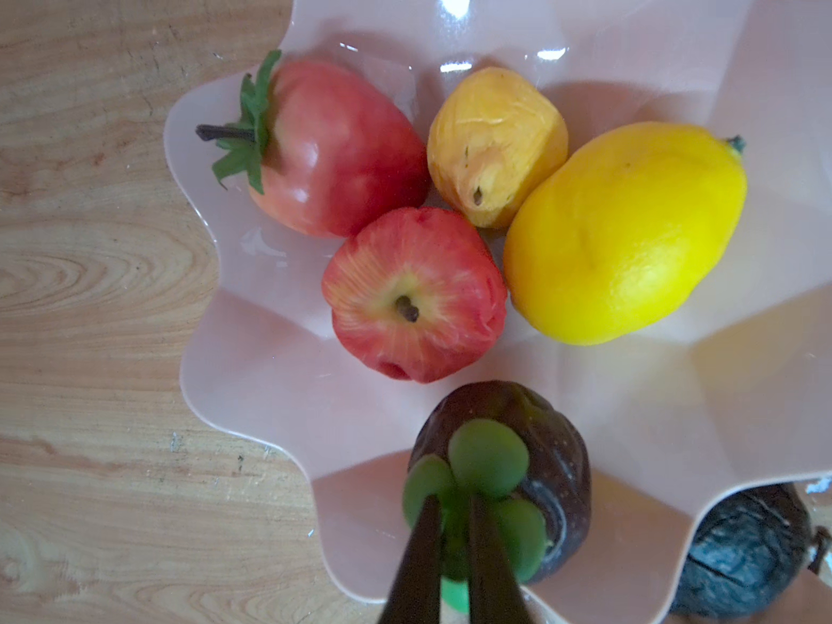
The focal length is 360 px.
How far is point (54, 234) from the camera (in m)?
0.237
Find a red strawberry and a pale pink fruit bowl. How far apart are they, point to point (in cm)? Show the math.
Red strawberry: pixel (341, 149), depth ≈ 12.1 cm
Pale pink fruit bowl: pixel (818, 167), depth ≈ 11.6 cm
Gap across the image ≈ 15.6 cm
Depth gap = 12.1 − 11.6 = 0.5 cm
Total distance = √(gap across the image² + depth gap²) = √(15.6² + 0.5²) = 15.6 cm
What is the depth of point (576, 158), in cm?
12.1
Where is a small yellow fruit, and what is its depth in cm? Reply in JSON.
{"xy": [495, 144], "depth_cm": 12.7}
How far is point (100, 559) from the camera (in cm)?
24.7
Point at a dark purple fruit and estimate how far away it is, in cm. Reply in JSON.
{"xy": [556, 444], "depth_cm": 10.8}
